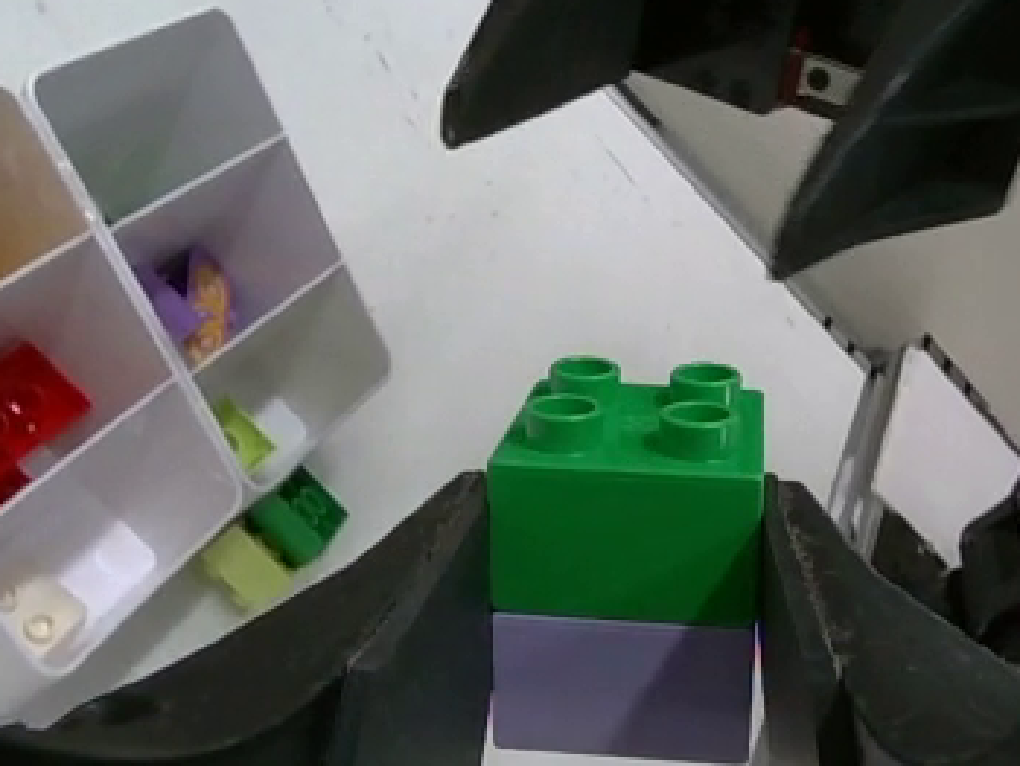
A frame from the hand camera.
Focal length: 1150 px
> What gripper opening do I need for the green brick @ (622, 482)?
0.031 meters
